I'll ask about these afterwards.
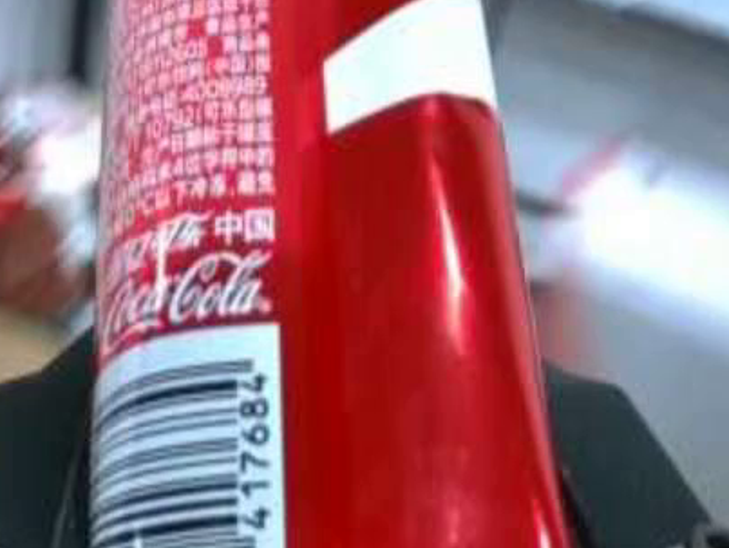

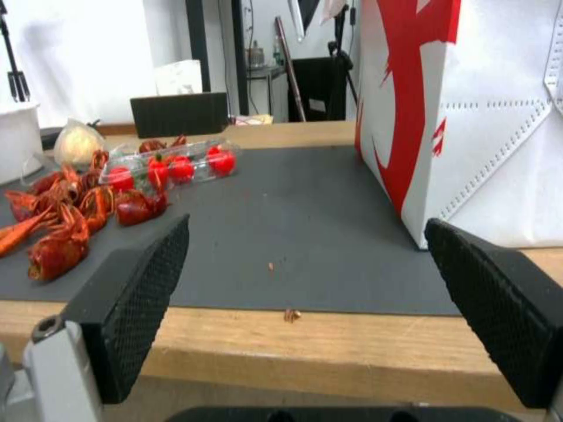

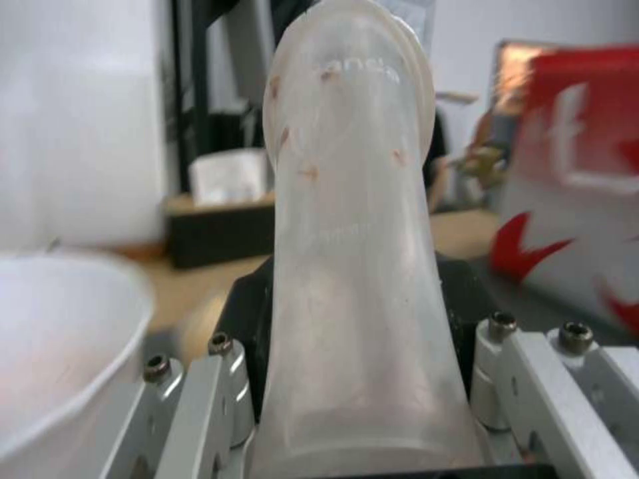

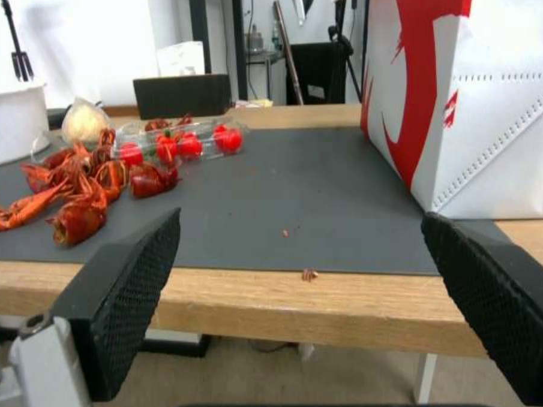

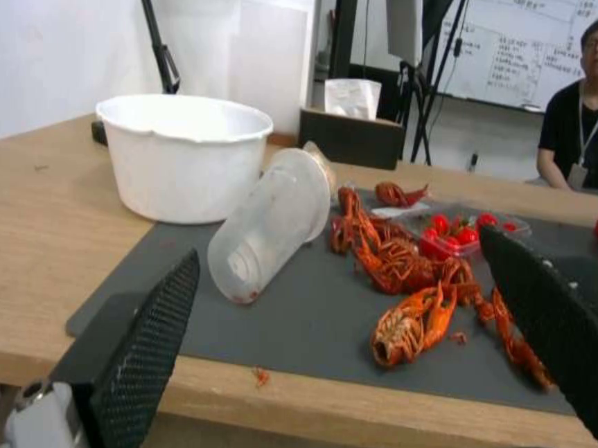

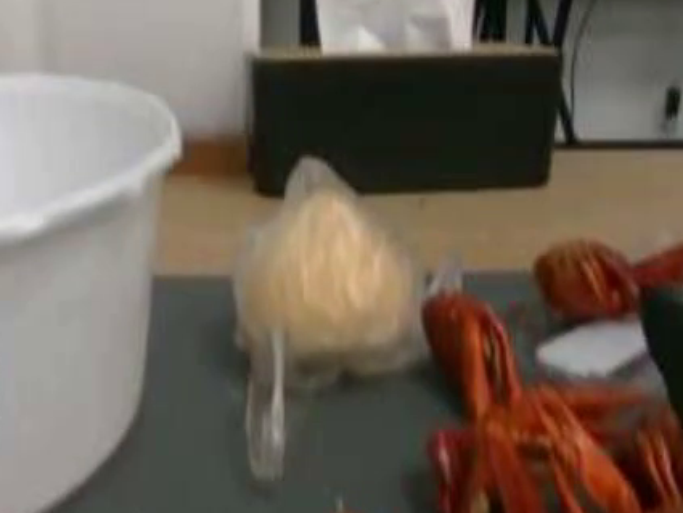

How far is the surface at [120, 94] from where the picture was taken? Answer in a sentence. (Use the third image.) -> The surface at [120, 94] lies at roughly 0.50 metres from the camera.
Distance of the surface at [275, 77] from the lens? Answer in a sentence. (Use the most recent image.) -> The distance between the lens and the surface at [275, 77] is 0.55 metres.
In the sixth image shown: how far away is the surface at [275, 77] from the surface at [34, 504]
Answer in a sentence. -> Taking depth into account, the surface at [34, 504] and the surface at [275, 77] are 0.34 metres apart.
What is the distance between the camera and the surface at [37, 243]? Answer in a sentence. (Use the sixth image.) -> In camera coordinates, the surface at [37, 243] has a depth of 0.22 metres.
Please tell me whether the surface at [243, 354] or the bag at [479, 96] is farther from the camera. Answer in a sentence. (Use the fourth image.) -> Out of the surface at [243, 354] and the bag at [479, 96], the one further from the camera is the surface at [243, 354].
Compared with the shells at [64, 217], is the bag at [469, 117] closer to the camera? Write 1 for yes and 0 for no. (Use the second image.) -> 1
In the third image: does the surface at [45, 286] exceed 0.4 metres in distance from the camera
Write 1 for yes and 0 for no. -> 0
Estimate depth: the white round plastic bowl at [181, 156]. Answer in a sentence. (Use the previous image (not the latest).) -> Judging by eye, the white round plastic bowl at [181, 156] is 0.38 metres from the camera.
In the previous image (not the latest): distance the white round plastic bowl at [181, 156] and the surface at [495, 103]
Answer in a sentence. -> The Euclidean distance from the white round plastic bowl at [181, 156] to the surface at [495, 103] measures 2.76 metres.
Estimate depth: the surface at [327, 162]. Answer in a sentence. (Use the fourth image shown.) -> The surface at [327, 162] has a depth from the camera of 0.42 metres.
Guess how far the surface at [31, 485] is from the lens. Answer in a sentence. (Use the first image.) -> In camera coordinates, the surface at [31, 485] has a depth of 0.09 metres.
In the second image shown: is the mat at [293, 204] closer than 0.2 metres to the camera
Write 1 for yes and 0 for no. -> 0
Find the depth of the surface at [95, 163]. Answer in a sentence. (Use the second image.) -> The picture puts the surface at [95, 163] at a depth of 0.48 metres.
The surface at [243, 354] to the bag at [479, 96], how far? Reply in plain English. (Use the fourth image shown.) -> Straight-line distance, the surface at [243, 354] to the bag at [479, 96]: 1.18 metres.
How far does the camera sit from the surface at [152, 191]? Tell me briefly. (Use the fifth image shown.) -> The surface at [152, 191] is at a depth of 0.41 metres.
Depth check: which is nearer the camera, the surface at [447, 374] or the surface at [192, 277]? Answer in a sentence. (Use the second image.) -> Comparing the surface at [447, 374] with the surface at [192, 277], the nearer to the camera is the surface at [447, 374].
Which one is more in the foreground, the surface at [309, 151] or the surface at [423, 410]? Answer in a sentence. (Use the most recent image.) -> When the surface at [309, 151] and the surface at [423, 410] are compared by distance to the camera, the closer is the surface at [423, 410].
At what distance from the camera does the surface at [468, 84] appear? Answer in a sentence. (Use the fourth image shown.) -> Looking through the camera, the surface at [468, 84] is about 0.23 metres away.
